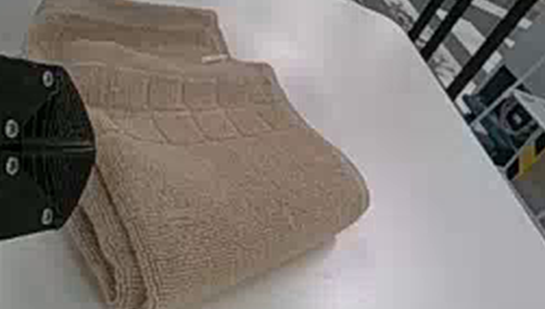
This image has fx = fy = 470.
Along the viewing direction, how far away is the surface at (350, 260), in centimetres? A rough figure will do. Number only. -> 35
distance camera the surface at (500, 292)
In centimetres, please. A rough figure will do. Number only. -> 39
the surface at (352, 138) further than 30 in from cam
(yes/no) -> no
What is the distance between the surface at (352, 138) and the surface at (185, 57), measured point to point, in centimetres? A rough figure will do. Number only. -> 18
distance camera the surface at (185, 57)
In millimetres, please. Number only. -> 407
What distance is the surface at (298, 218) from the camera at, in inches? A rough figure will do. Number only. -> 12
